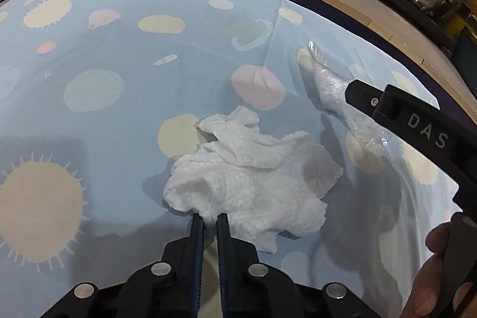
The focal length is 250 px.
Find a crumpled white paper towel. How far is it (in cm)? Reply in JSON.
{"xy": [246, 184], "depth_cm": 13.9}
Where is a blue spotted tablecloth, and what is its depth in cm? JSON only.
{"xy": [46, 118], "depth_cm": 15.0}
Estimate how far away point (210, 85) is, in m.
0.189
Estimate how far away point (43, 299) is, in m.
0.097
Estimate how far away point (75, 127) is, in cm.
15.1
